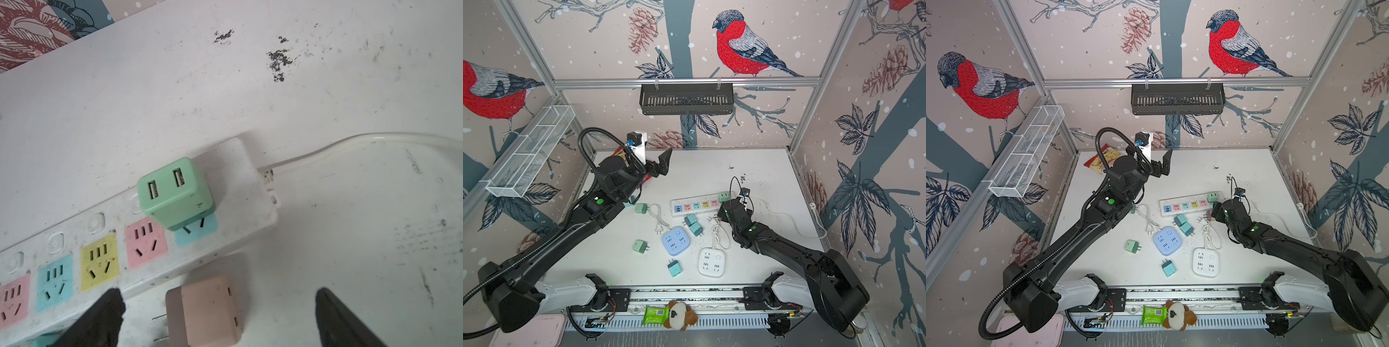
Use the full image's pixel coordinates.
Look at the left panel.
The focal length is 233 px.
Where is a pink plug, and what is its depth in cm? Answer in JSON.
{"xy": [203, 316], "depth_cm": 15.7}
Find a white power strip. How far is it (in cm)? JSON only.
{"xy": [232, 164], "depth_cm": 19.3}
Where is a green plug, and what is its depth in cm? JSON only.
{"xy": [174, 193], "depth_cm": 14.3}
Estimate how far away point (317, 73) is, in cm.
24.5
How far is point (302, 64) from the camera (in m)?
0.256
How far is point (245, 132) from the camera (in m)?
0.239
